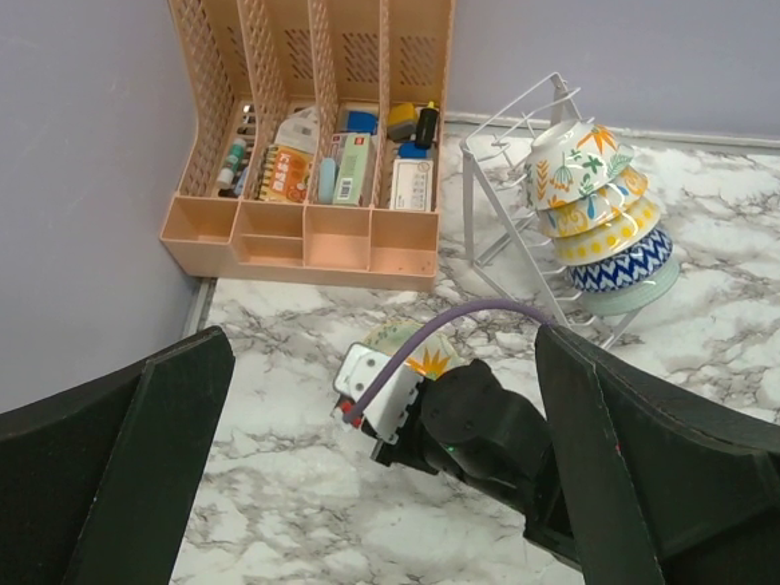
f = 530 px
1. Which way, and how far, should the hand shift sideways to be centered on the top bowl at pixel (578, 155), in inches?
6.8in to the right
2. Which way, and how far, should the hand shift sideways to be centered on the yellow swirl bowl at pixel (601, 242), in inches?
8.0in to the right
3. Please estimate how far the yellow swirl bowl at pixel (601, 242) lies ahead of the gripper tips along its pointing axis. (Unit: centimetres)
around 27.5cm
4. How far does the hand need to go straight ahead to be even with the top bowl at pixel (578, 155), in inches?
around 12.7in
